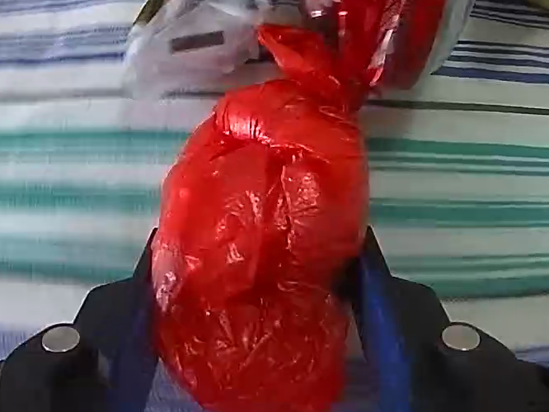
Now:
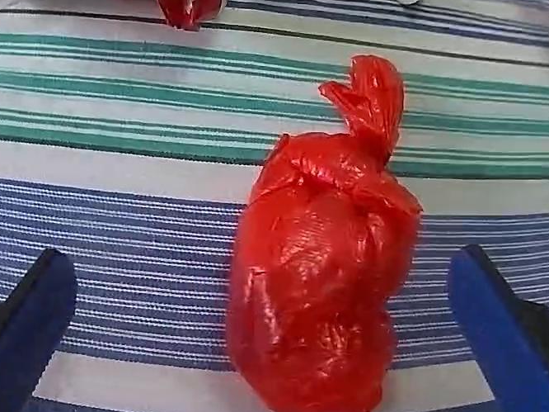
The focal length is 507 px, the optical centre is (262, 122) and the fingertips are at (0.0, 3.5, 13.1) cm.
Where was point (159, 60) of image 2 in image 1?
[383, 162]
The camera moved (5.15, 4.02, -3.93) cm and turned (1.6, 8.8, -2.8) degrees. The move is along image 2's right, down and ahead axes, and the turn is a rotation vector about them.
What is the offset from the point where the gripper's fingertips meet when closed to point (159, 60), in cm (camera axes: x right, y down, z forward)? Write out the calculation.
Same point in image 1: (383, 162)
Lens distortion: small
Without the rotation = (383, 162) rotated by (-1.6, -8.8, 2.8) degrees = (301, 179)
Shift in x = 301 - 159 = 142 px
Pixels from centre = 301 - 262 = 39 px
Depth = (focal length * move right - pixels from centre * move ahead) / shift = (507 * 5.15 - 39 * (-3.93)) / 142 = (2611.05 - (-153.27)) / 142 = 2764.32 / 142 = 19.5 cm
Right of the camera = (x - centre x) * depth / focal length = (159 - 262) * 19.5 / 507 = -4.0 cm
Down from the camera = (y - centre y) * depth / focal length = (60 - 122) * 19.5 / 507 = -2.4 cm
Offset = (right, down, depth) - fingertips = (-4.0, -2.4, 19.5) - (0.0, 3.5, 13.1) = (-4.0, -5.9, 6.4) cm
Between the fingers? no
